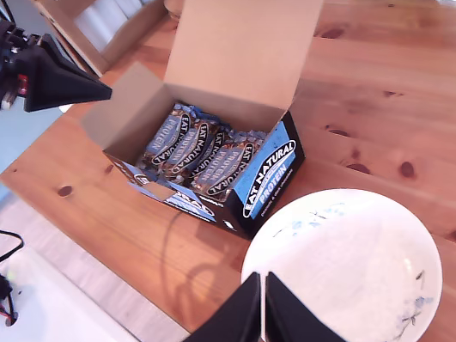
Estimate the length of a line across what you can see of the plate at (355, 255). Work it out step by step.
Physical size ≈ 19.3 cm
Edge pixels: (248, 251), (440, 291)
Size in pixels = √((440 − 248)² + (291 − 251)²) = 196 px
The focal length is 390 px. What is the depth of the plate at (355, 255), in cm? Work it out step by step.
Distance from the camera = focal length × physical size / size in pixels = 390 × 19.3 / 196 = 38.4 cm
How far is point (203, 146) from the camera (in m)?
0.564
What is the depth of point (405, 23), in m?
0.621
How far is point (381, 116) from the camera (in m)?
0.526
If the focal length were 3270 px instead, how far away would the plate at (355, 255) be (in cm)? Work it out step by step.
Distance from the camera = focal length × physical size / size in pixels = 3270 × 19.3 / 196 = 322.0 cm
